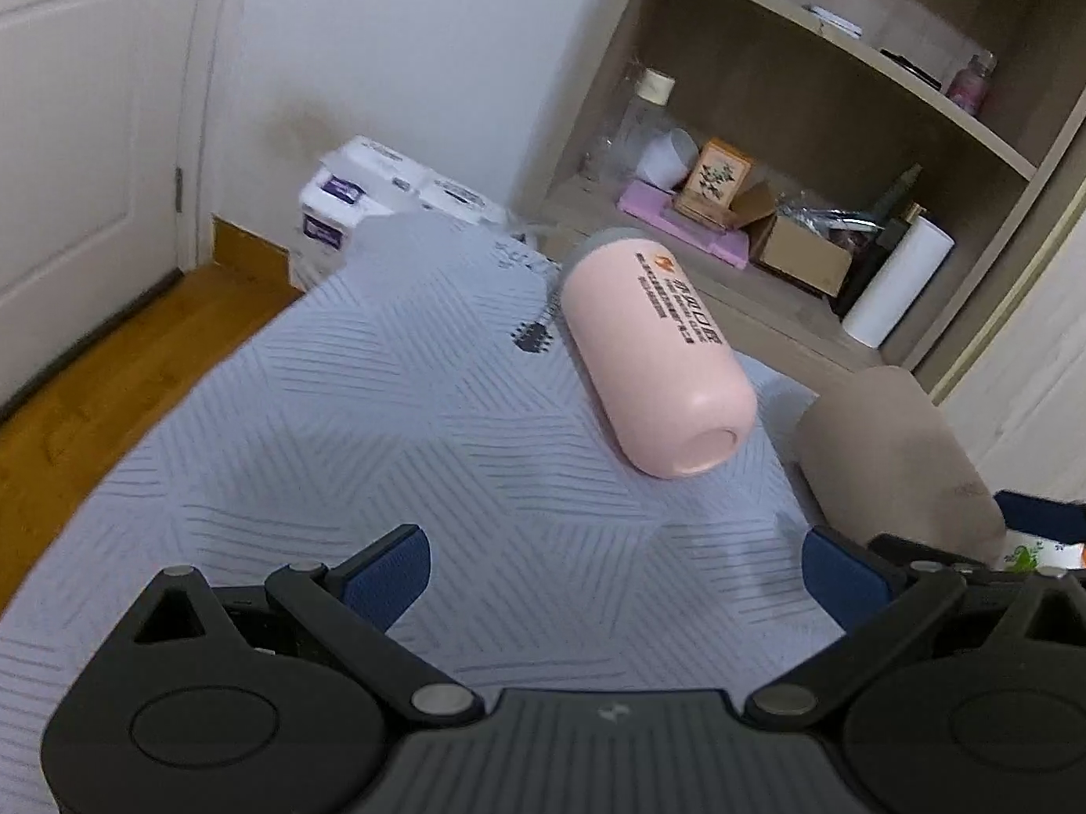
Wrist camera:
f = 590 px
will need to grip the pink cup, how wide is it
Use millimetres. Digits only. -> 59
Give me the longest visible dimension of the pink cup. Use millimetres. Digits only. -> 119
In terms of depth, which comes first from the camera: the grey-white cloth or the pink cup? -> grey-white cloth
